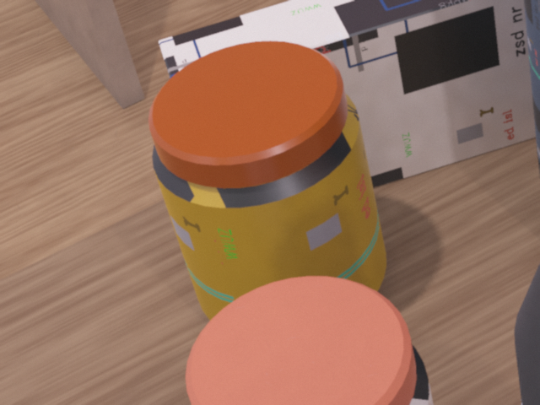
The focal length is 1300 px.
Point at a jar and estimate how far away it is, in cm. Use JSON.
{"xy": [265, 172], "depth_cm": 47.3}
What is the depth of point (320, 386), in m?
0.367
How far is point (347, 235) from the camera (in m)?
0.505
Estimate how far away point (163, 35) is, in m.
2.056
